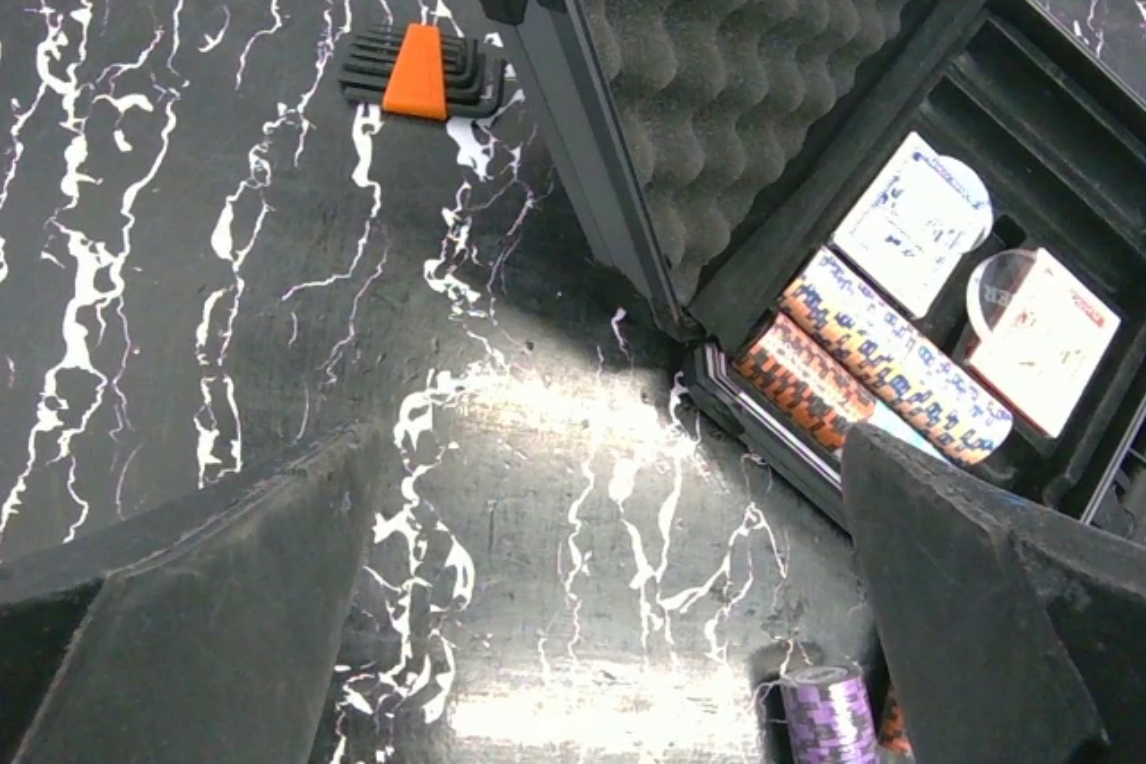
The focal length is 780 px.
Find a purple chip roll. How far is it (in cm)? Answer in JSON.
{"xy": [816, 727], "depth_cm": 35.3}
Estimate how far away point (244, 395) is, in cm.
35.5
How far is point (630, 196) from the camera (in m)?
0.273
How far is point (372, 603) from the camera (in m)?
0.350
